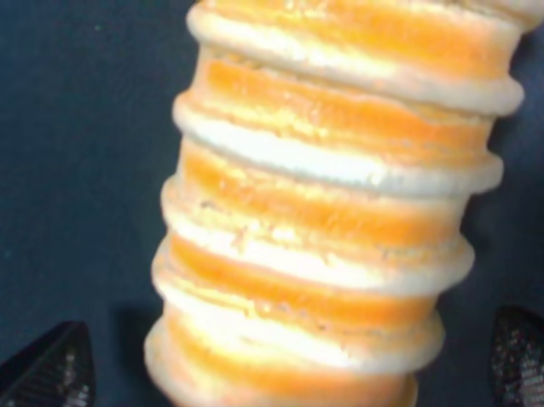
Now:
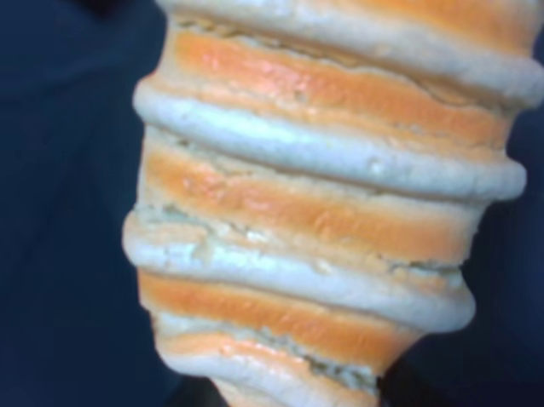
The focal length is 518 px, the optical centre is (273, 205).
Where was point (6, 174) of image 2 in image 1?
out of view
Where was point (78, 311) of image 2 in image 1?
out of view
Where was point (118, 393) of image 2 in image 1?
out of view
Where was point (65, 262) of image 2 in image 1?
out of view
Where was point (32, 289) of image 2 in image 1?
out of view
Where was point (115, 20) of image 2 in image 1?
out of view
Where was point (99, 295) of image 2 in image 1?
out of view
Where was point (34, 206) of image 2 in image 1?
out of view
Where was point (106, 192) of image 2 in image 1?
out of view
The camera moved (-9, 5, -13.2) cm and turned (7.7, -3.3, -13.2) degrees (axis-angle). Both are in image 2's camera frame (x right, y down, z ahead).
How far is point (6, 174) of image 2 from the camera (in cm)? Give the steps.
Same point in image 1: out of view, so can't triangulate
Depth: about 29.1 cm
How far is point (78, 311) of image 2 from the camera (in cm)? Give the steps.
Same point in image 1: out of view, so can't triangulate
Depth: about 30.5 cm
